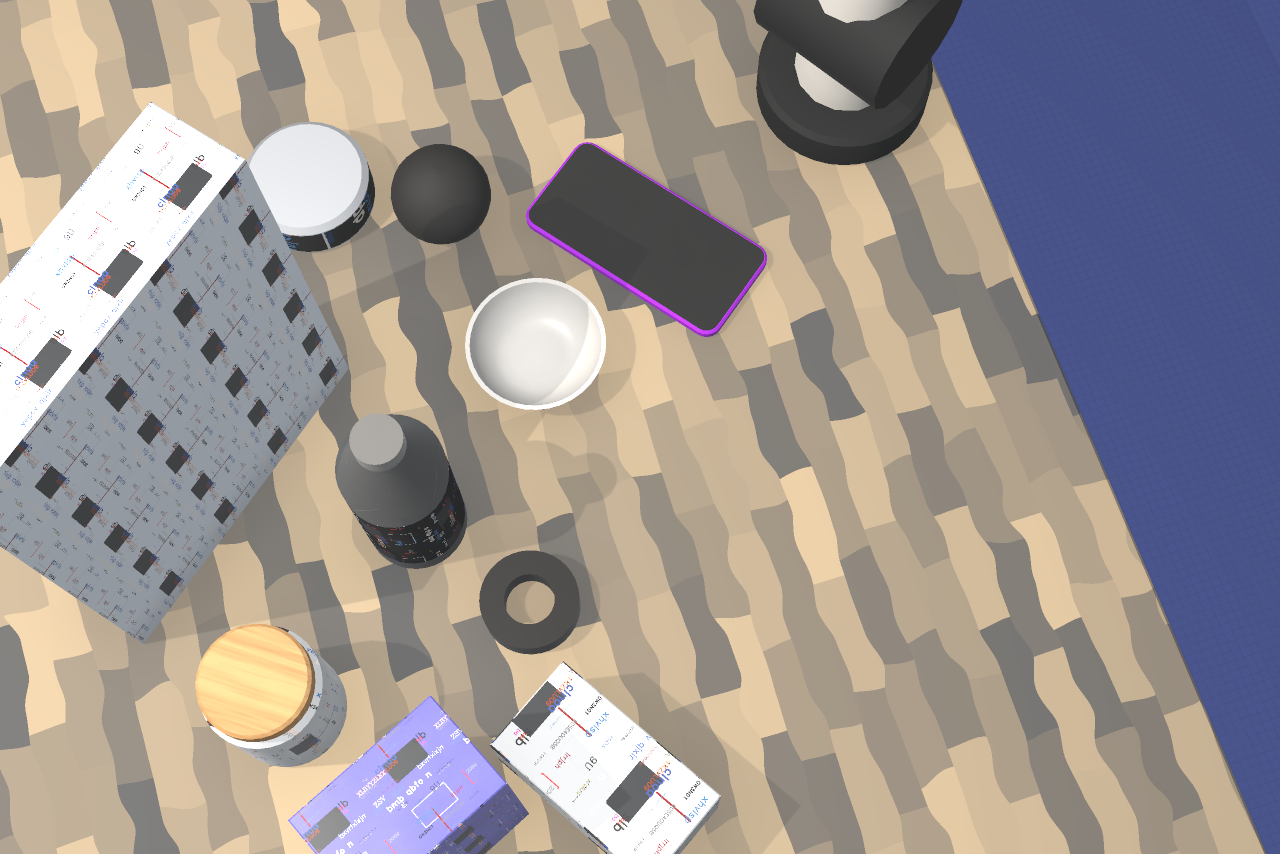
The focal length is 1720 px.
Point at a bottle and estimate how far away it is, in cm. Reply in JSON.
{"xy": [401, 490], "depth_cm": 97.7}
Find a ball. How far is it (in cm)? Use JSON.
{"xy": [440, 194], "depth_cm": 111.7}
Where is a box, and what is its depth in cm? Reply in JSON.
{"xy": [413, 795], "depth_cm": 90.0}
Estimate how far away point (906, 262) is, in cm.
116.7
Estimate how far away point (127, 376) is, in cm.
87.4
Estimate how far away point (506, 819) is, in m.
1.001
